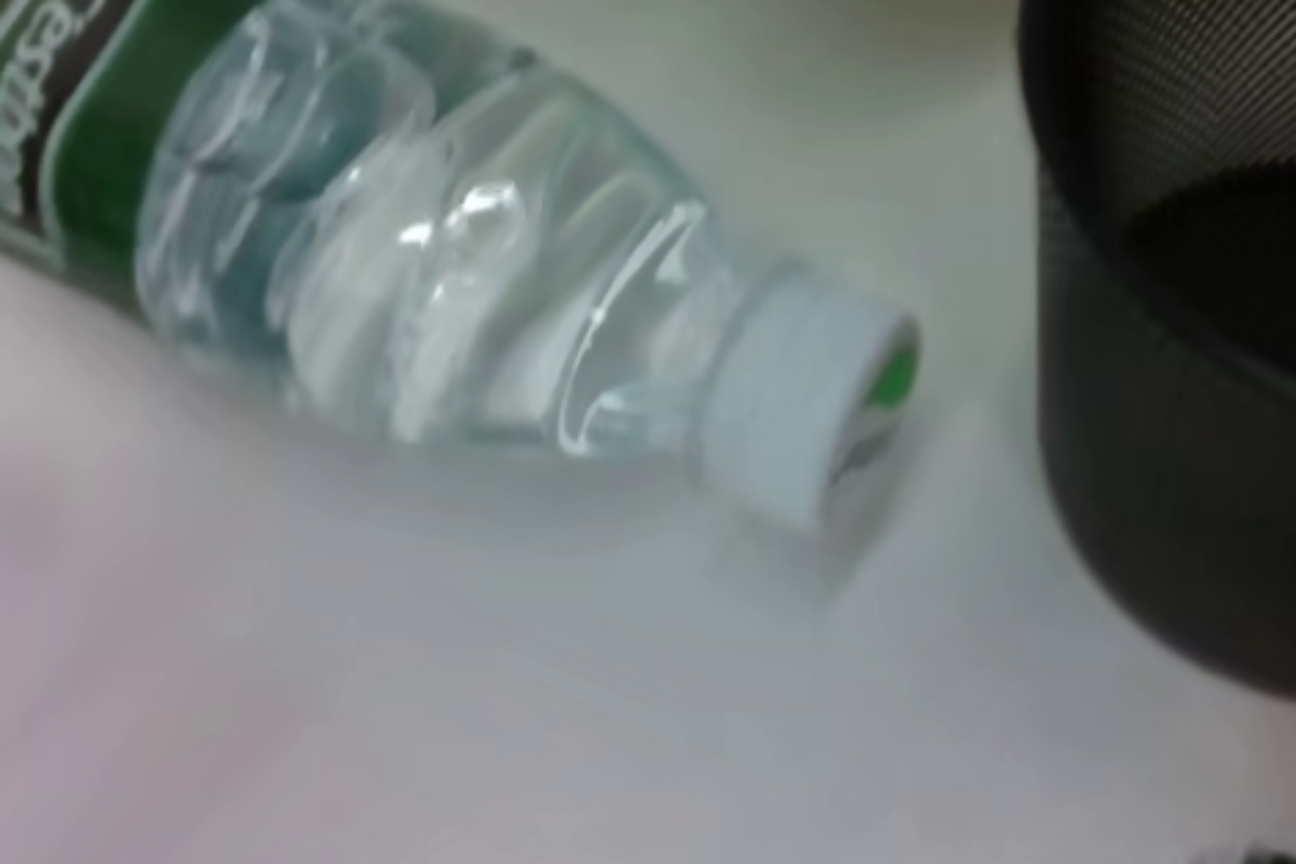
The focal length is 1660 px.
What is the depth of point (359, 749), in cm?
23.4
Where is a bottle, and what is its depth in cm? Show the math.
Position in the image: (348, 196)
Edges: (331, 422), (483, 32)
Span in pixels = sqrt((483 - 331)**2 + (422 - 32)**2) = 419 px
Real span ~ 5.6 cm
Depth = focal length * real span / span in pixels = 1660 * 5.6 / 419 = 22.2 cm
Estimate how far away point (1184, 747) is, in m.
0.223
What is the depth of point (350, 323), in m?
0.215
